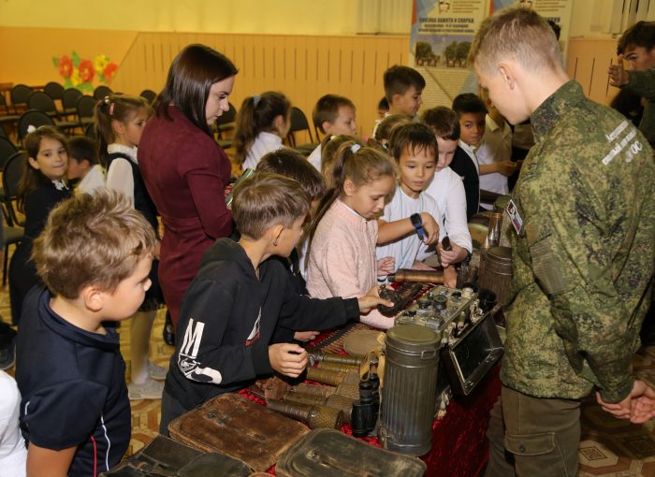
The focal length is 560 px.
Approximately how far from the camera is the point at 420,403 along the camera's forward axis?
4.55 feet

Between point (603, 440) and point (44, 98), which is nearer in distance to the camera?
point (603, 440)

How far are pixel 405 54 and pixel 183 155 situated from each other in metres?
6.04

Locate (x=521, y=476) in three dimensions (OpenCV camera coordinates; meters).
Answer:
(0.59, 0.72, 1.70)

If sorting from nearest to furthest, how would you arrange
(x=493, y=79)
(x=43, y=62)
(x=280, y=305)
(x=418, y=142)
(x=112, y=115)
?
(x=493, y=79) < (x=280, y=305) < (x=418, y=142) < (x=112, y=115) < (x=43, y=62)

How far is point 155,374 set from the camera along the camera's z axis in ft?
10.7

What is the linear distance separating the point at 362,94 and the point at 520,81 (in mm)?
6888

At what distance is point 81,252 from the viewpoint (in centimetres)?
131

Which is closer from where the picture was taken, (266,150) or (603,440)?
(603,440)

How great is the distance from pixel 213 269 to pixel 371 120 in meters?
6.81

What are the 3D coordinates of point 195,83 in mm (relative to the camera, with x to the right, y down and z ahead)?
(-533, -623, 2252)

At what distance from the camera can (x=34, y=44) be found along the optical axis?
1145cm

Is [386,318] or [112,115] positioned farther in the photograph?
[112,115]

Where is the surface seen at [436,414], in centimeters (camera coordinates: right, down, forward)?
(31, 51, 161)

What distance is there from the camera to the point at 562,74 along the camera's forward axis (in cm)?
146

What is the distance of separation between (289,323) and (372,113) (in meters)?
6.53

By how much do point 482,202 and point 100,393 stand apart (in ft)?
10.7

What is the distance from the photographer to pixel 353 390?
1.64 m

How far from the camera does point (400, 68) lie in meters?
3.98

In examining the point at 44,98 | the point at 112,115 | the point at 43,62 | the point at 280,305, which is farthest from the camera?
the point at 43,62

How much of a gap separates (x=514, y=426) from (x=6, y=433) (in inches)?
53.3

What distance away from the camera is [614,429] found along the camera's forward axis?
116 inches

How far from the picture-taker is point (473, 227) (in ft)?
10.5
